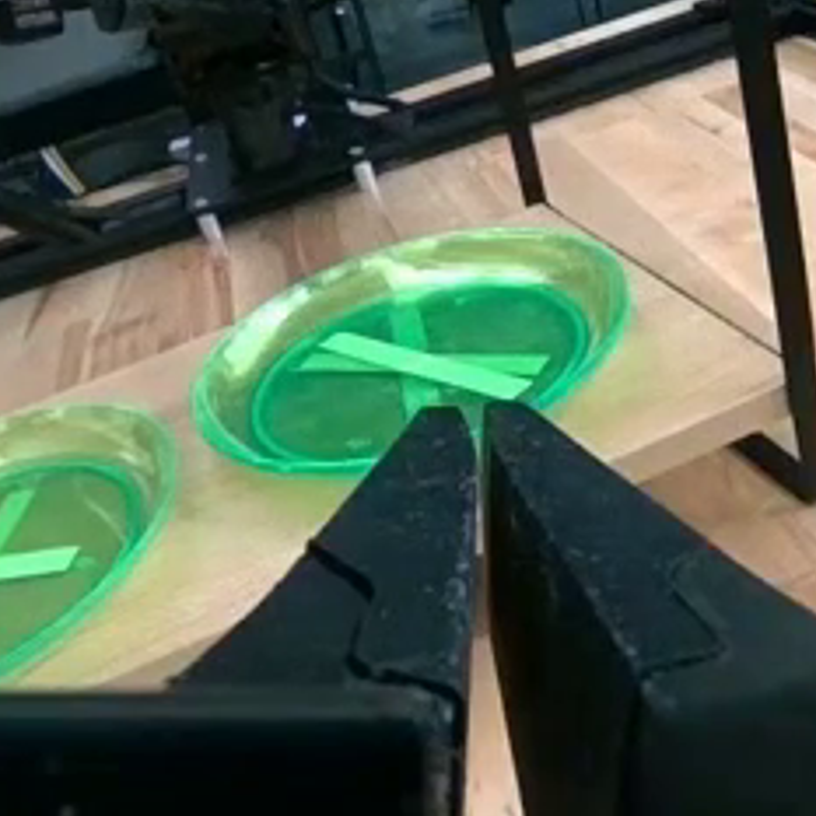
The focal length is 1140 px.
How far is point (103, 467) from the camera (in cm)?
41.1
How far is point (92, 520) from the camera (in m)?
0.386
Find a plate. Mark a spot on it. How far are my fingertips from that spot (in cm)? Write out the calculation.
Where the fingertips would meet: at (469, 454), depth: about 10.9 cm
Plate: at (471, 320), depth: about 42.9 cm
Forward = object depth - fingertip depth = 42.9 - 10.9 = 32.0 cm
Right of the fingertips: about 3.1 cm
Down from the fingertips: about 0.4 cm
Total distance = sqrt(forward^2 + right^2 + down^2) = sqrt(32.0^2 + 3.1^2 + 0.4^2) = 32.2 cm
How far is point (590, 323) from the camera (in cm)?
39.2
